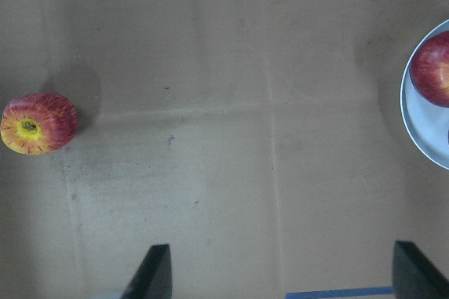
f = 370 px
By how much should the gripper move forward to bring its tips level with the apple at pixel (39, 122)? -> That'd be 8.4in.
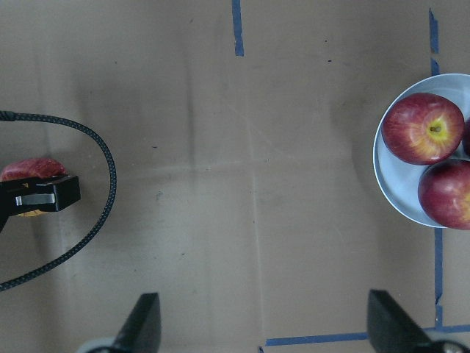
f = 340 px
By how much should the gripper move forward to bring its tips level with the plate at pixel (397, 176)? -> That'd be 10.3in.
